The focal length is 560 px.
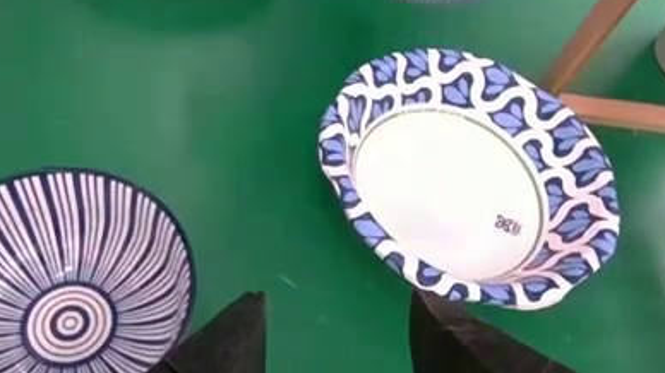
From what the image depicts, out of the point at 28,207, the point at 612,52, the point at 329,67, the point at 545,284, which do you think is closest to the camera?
the point at 28,207

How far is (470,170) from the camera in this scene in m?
0.380

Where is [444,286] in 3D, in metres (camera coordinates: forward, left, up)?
(0.280, -0.056, -0.050)

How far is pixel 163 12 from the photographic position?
410 millimetres

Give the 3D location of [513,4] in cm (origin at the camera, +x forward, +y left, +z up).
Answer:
(50.3, -15.5, 15.6)

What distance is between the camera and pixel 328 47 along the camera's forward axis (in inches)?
16.68

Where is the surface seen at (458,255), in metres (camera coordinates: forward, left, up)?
(0.341, -0.076, -0.042)

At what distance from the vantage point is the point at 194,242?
1.020 ft

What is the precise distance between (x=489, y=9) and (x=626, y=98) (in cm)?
13.2

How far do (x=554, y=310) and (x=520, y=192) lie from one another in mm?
82

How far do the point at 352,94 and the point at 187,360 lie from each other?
0.283 m

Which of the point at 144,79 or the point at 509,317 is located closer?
the point at 509,317

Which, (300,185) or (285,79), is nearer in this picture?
(300,185)

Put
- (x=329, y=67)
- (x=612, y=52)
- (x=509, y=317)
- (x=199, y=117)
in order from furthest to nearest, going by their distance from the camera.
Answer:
(x=612, y=52) > (x=329, y=67) > (x=199, y=117) > (x=509, y=317)

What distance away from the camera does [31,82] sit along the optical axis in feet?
1.150

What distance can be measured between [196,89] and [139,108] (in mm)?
40

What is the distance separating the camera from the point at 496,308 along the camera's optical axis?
1.079 feet

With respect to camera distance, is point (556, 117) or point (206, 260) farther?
point (556, 117)

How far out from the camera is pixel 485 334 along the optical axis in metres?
0.086

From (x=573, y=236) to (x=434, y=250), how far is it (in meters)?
0.080

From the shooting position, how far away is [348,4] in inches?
17.99

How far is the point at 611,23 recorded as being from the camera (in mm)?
362

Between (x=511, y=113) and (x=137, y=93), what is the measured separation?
248 mm
